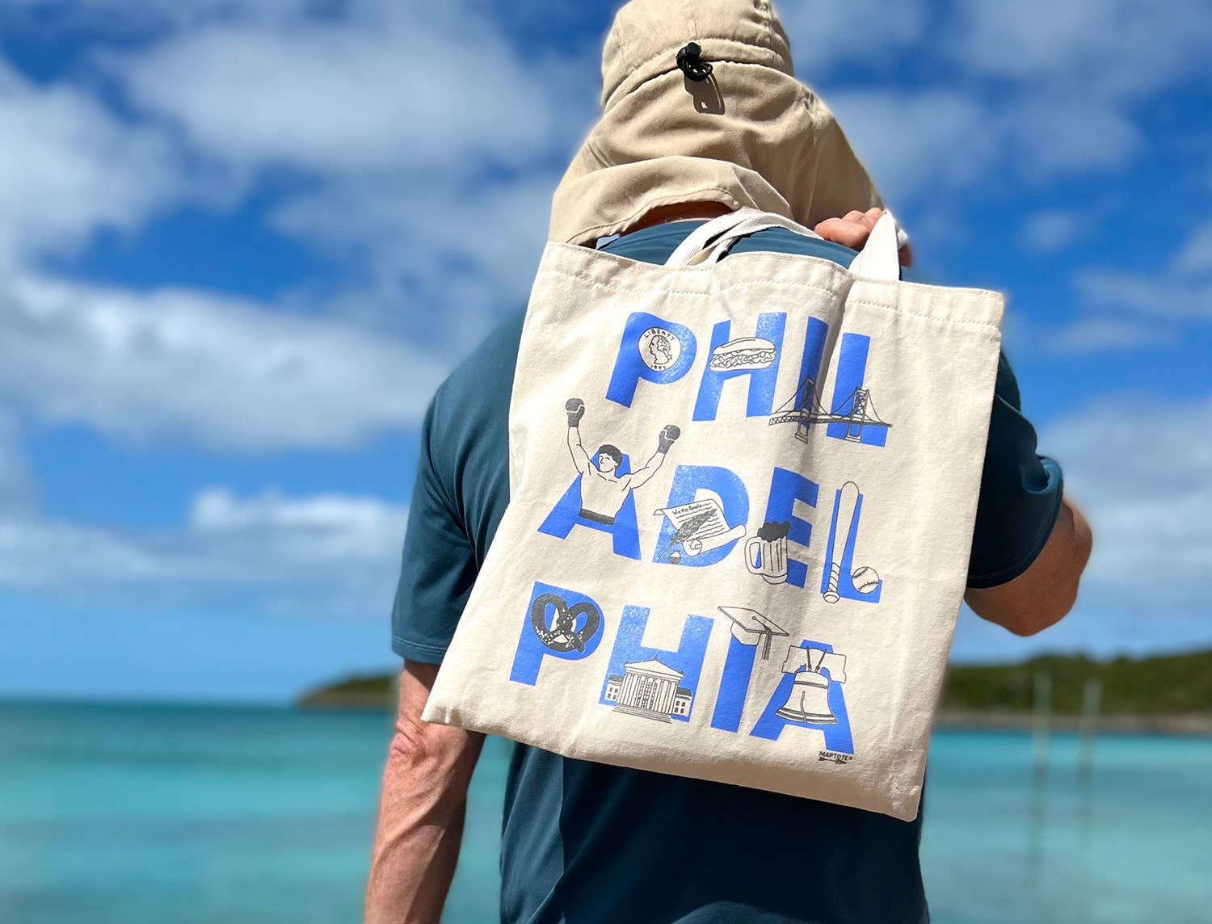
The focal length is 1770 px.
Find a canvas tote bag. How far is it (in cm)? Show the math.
Position in the image: (734, 514)
Edge pixels: (637, 766), (884, 220)
Span in the image = √((884 - 637)² + (766 - 220)²) = 599 px
True span ≈ 47.0 cm
Distance = focal length × true span / span in the image = 1770 × 47.0 / 599 = 138.9 cm
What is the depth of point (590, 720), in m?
1.366
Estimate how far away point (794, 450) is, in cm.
138.3
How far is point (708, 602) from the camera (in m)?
1.366
